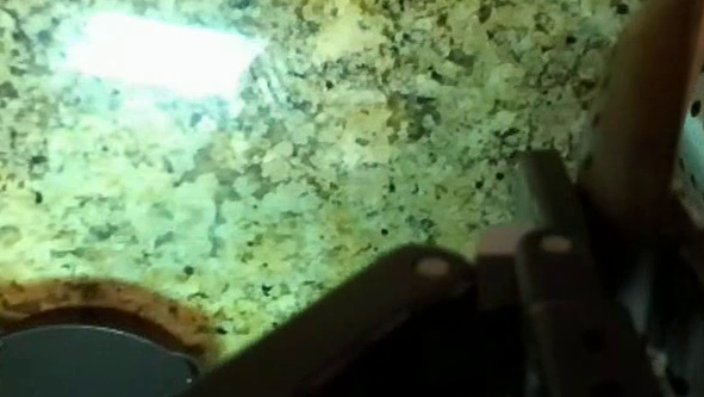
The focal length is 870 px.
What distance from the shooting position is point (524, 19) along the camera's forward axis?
0.45m

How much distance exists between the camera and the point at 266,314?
552 millimetres

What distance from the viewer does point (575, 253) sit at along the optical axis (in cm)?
11.9

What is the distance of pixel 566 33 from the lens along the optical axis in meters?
0.45

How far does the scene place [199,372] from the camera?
56.1 centimetres

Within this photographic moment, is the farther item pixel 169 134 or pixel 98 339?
pixel 98 339

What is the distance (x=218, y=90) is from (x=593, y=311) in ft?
1.25

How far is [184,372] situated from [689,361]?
0.47 m

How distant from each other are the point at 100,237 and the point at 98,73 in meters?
0.10

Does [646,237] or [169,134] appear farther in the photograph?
[169,134]

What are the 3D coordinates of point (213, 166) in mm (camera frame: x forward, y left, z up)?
(488, 75, 18)

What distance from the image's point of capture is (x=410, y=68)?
0.46 m

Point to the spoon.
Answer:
[647, 87]

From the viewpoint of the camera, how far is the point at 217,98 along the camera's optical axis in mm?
465

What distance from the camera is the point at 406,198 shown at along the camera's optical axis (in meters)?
0.51

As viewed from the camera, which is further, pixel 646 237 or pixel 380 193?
pixel 380 193

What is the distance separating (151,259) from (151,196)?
0.147ft

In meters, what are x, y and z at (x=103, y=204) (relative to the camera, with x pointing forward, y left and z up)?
(0.497, 0.136, -0.003)
